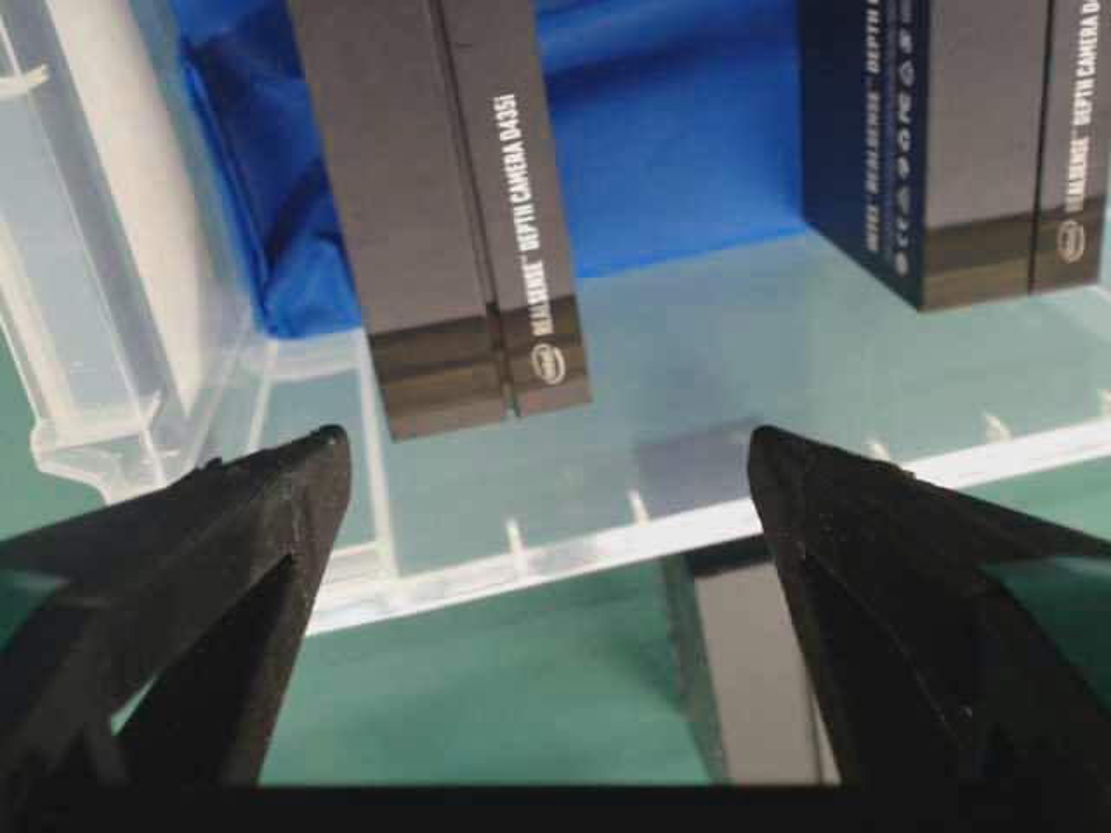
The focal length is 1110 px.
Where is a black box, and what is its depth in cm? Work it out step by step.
Position in the image: (429, 103)
Edge pixels: (341, 220), (558, 181)
Apparent size = √((558 - 341)² + (220 - 181)²) = 220 px
Actual size ≈ 5.3 cm
Depth = focal length · actual size / apparent size = 1110 · 5.3 / 220 = 26.7 cm
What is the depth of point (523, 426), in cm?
30.4
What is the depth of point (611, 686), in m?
0.49
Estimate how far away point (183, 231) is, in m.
0.28
